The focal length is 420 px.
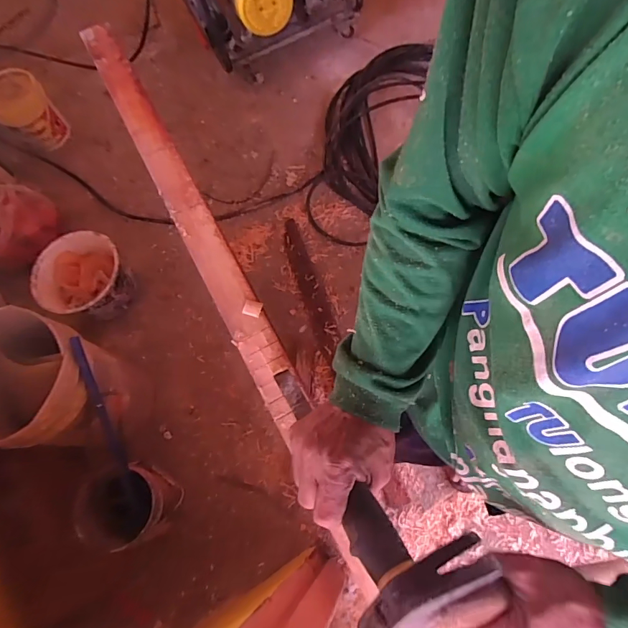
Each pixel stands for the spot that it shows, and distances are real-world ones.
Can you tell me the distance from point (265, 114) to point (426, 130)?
1.635 meters

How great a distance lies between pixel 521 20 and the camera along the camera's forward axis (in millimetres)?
141

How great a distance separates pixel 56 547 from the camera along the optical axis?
4.379ft

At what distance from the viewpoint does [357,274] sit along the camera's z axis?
1.421m

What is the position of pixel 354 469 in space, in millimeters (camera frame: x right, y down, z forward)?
(34, 121, 316)

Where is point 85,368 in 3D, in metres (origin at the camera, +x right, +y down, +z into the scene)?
(-0.523, 0.135, 1.058)

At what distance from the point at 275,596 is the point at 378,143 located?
4.842 ft

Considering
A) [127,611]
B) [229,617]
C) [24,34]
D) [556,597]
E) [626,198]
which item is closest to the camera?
[626,198]

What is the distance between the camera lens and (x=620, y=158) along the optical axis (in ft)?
0.438

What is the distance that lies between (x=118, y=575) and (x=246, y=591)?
0.395 metres

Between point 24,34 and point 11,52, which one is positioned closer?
point 11,52

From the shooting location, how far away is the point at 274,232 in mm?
1533

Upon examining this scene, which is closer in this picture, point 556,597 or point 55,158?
point 556,597

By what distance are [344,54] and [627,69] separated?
6.314ft

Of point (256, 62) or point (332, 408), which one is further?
point (256, 62)

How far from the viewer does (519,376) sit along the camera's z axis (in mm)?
231

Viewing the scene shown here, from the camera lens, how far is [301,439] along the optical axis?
0.343 meters

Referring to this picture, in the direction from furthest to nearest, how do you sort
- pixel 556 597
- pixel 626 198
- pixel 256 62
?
1. pixel 256 62
2. pixel 556 597
3. pixel 626 198

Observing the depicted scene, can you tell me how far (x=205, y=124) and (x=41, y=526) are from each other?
4.838 feet

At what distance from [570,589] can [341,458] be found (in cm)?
19.9

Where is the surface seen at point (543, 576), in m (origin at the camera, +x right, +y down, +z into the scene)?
(0.179, 0.205, 0.294)

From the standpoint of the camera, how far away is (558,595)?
0.277 m

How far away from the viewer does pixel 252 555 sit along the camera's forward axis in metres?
1.157
